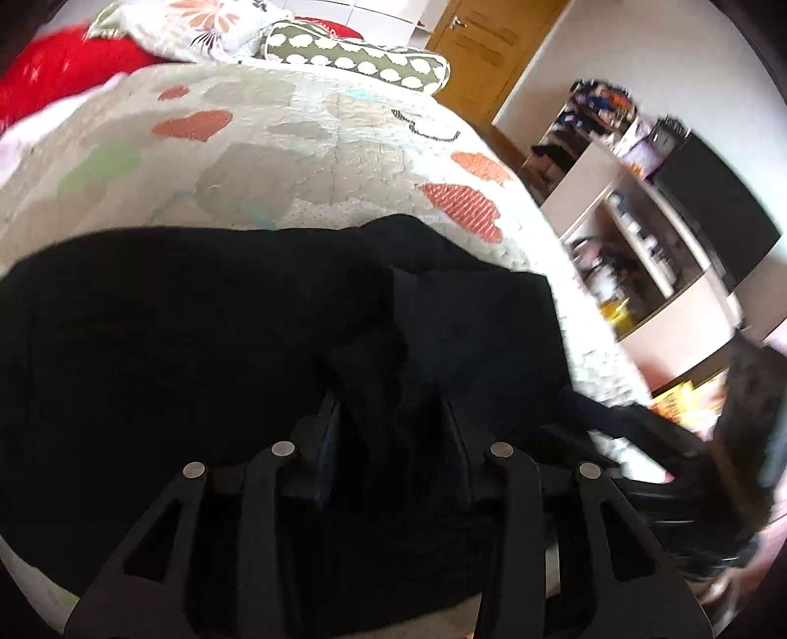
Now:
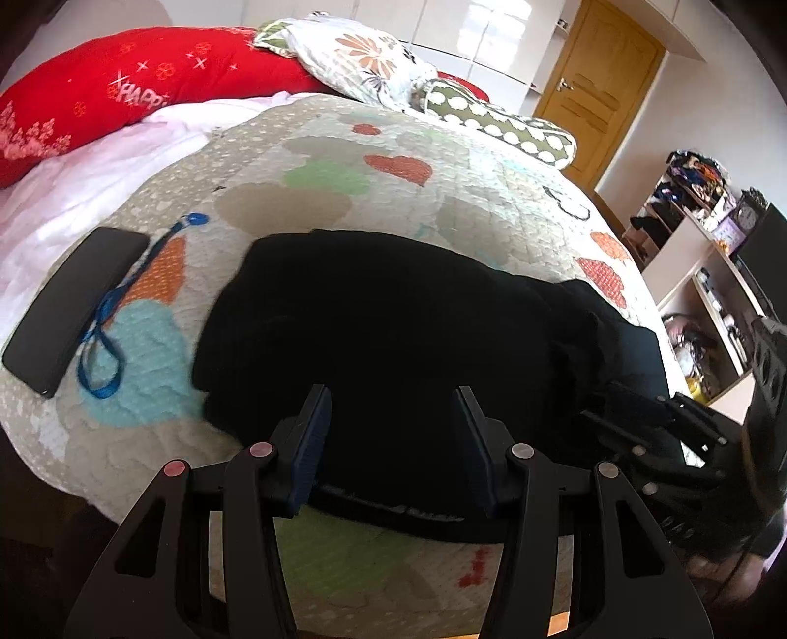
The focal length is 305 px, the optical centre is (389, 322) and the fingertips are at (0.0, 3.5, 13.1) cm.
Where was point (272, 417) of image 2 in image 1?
out of view
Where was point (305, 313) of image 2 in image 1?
out of view
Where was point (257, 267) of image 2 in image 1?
out of view
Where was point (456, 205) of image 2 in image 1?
[239, 152]
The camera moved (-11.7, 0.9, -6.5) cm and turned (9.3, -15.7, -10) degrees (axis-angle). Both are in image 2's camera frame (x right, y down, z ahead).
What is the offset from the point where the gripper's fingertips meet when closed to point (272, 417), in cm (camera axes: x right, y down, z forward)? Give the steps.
Match in image 1: out of view, so can't triangulate
Depth by eye ≈ 12.1 cm
Right of the camera ≈ -5.1 cm
Down from the camera ≈ 4.1 cm
From the fingertips = (right, down, depth) - fingertips = (-5.1, 4.1, 12.1) - (0.0, 3.5, 13.1) = (-5.1, 0.6, -1.0) cm
Is that point where the fingertips would close? no
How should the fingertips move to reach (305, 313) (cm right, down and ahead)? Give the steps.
Match in image 1: out of view, so can't triangulate
Depth by eye ≈ 14.4 cm
Right of the camera = (x - centre x) · depth / focal length = (305 - 389) · 14.4 / 305 = -4.0 cm
Down from the camera = (y - centre y) · depth / focal length = (313 - 322) · 14.4 / 305 = -0.4 cm
From the fingertips = (right, down, depth) - fingertips = (-4.0, -0.4, 14.4) - (0.0, 3.5, 13.1) = (-4.0, -3.9, 1.3) cm
Is that point where the fingertips would close? no
